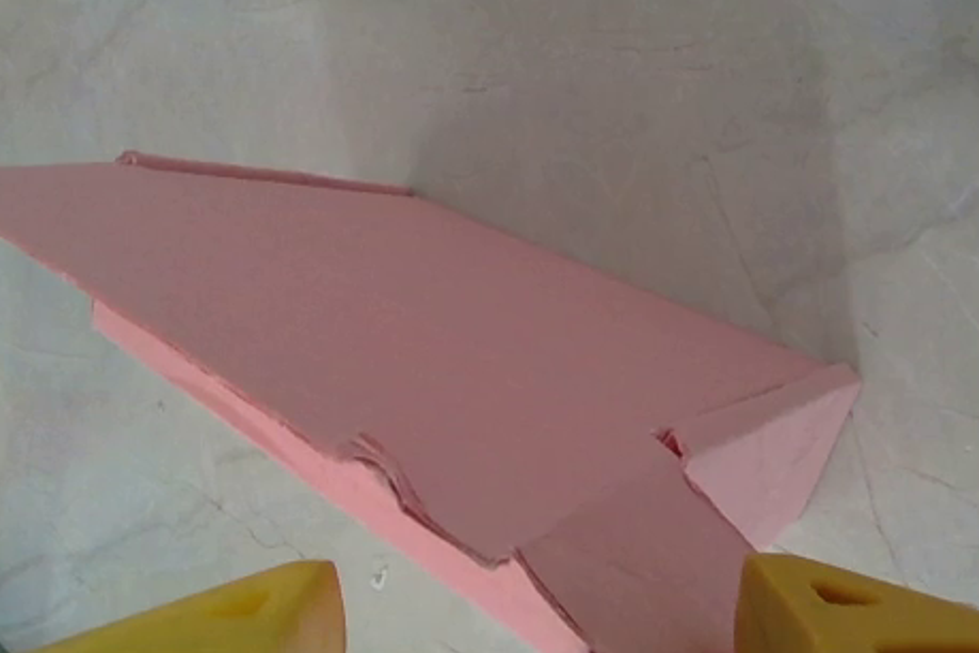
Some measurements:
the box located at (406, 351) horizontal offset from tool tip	20 millimetres left
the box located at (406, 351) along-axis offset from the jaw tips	45 millimetres
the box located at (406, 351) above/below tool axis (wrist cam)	6 millimetres up
